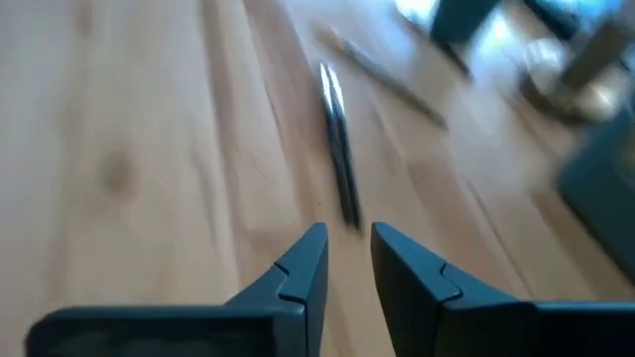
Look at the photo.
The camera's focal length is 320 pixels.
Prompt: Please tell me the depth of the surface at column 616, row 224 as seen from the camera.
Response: About 21.6 cm.

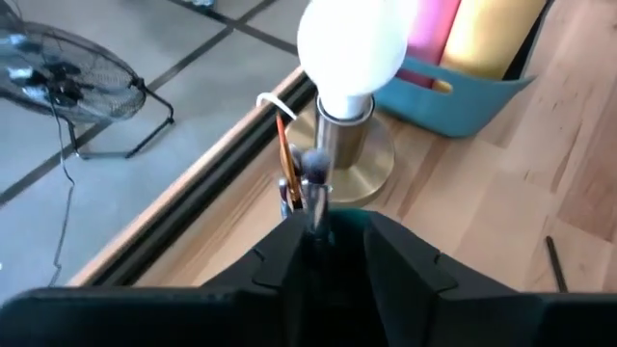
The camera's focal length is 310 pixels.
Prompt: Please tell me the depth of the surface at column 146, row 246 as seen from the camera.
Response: About 23.6 cm.

